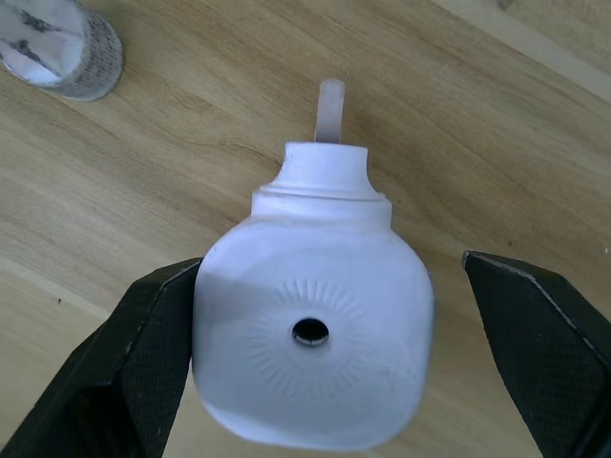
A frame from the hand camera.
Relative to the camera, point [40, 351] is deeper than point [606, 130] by 24 millimetres.
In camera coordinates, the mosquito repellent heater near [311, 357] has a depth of 80 millimetres.
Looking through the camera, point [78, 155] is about 118 millimetres away.
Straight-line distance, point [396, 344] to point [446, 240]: 49 millimetres.
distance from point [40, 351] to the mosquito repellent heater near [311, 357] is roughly 113 millimetres
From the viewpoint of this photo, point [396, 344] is 78 millimetres away.
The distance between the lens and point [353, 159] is 85 millimetres.
